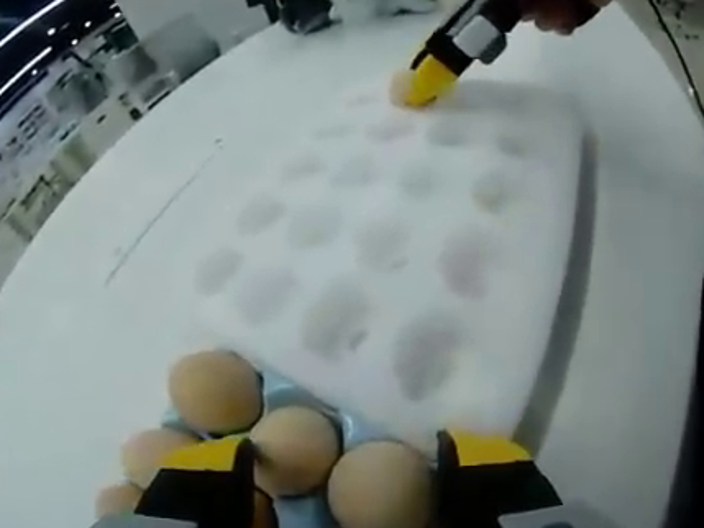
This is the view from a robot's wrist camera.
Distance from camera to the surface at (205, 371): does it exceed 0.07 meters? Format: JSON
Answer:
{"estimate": true}
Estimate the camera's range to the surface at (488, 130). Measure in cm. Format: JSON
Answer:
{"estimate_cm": 23}
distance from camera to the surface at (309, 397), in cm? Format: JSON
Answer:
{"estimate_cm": 15}
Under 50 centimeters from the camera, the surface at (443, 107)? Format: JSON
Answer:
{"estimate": true}
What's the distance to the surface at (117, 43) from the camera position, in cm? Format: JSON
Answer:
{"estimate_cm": 319}
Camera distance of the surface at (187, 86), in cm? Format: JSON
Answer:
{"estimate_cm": 82}
